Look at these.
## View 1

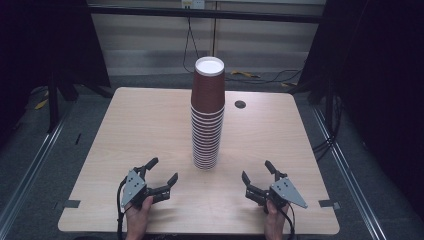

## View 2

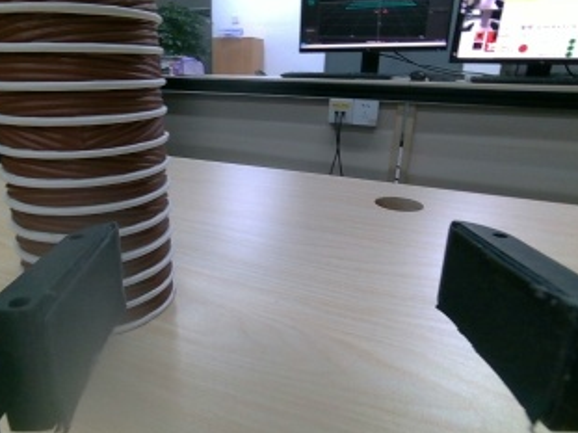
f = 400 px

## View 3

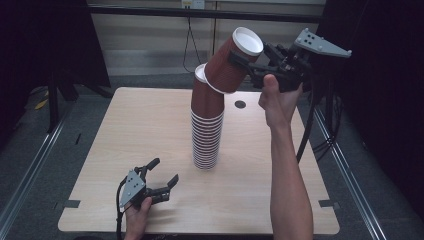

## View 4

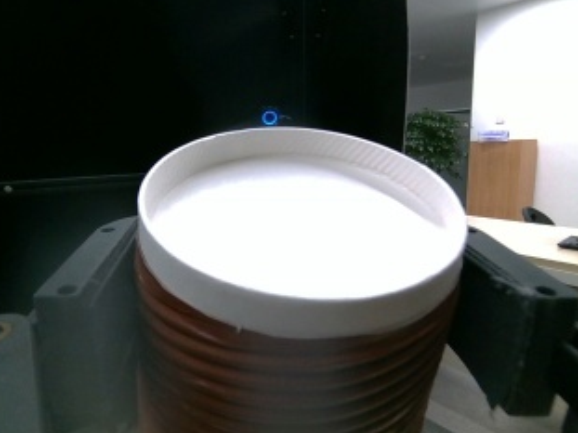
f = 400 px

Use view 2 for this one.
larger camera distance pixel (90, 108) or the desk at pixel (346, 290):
The desk at pixel (346, 290).
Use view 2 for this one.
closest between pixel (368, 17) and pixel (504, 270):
Pixel (504, 270).
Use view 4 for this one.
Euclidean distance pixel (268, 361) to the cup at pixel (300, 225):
3.0 cm.
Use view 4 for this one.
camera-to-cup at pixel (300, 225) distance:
8.6 cm.
